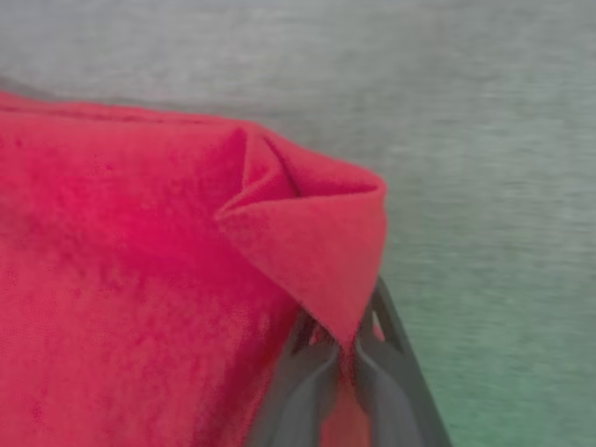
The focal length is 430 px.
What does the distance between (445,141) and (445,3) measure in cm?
4.2

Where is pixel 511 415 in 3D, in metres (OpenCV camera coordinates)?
(0.057, 0.052, 0.112)

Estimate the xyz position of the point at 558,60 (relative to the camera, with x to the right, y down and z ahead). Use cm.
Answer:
(7.4, -4.7, 11.6)

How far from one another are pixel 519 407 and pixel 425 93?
90 millimetres

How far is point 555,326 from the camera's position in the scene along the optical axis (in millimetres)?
111

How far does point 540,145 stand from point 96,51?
13.9 centimetres

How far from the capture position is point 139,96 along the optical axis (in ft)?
0.450

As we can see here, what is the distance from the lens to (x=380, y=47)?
0.125m

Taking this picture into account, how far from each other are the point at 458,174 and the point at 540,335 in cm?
4.9

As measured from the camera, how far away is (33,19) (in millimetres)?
147

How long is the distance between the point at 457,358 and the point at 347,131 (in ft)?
0.232

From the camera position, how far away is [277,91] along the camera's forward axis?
0.129m

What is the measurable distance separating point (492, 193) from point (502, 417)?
0.061m

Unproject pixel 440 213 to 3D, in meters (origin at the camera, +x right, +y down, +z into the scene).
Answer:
(0.040, -0.003, 0.119)

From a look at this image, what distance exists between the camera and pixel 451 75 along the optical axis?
121 millimetres

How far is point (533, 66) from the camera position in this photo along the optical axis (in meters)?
0.117

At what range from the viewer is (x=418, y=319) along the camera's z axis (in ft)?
0.390

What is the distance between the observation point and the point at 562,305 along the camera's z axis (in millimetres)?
111
